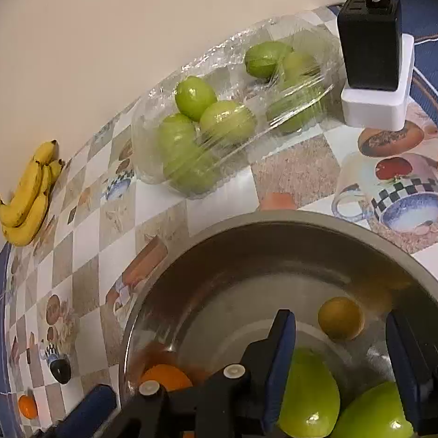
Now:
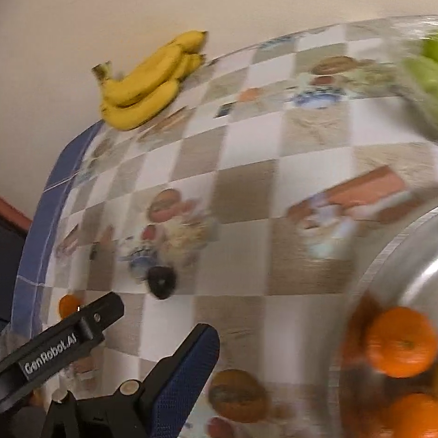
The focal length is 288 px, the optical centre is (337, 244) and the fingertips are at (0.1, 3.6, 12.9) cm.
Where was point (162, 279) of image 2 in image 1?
[58, 369]
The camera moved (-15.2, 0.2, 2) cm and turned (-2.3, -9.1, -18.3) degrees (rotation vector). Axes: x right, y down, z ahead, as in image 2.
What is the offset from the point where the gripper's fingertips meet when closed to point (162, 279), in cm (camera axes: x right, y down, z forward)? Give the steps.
Match in image 1: (58, 369)
Lens distortion: too large to triangulate
Depth ≈ 20.2 cm
Right of the camera ≈ -14.3 cm
Down from the camera ≈ 2.9 cm
From the fingertips = (right, down, depth) - fingertips = (-14.3, 2.9, 20.2) - (0.1, 3.6, 12.9) = (-14.4, -0.7, 7.3) cm
Would the fingertips close on that exact spot? no
